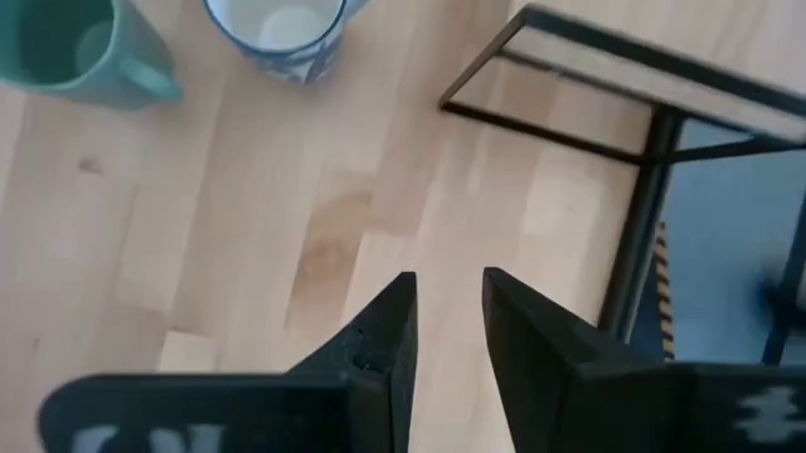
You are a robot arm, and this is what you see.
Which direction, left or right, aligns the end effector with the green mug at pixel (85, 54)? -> left
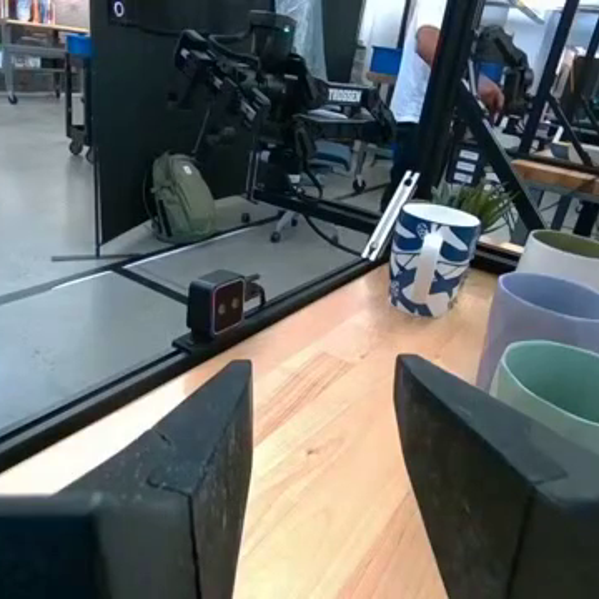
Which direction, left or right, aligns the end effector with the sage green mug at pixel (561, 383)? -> right
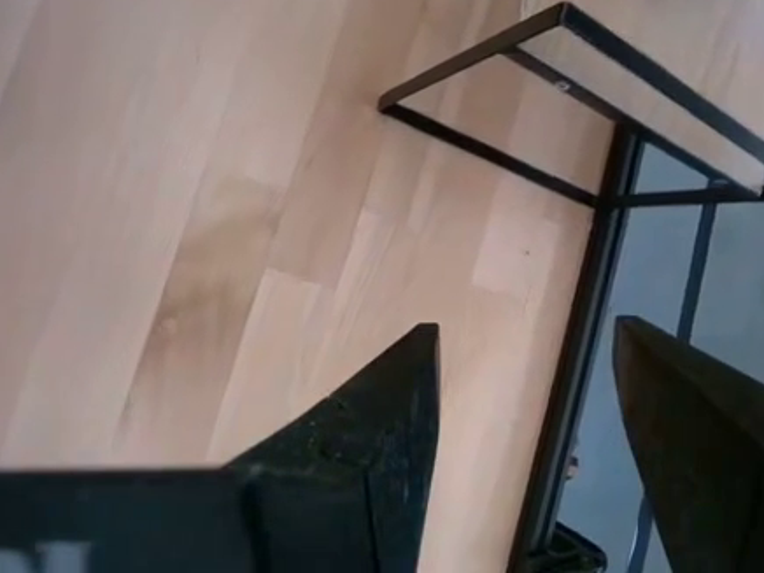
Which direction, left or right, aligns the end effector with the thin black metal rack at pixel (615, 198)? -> right
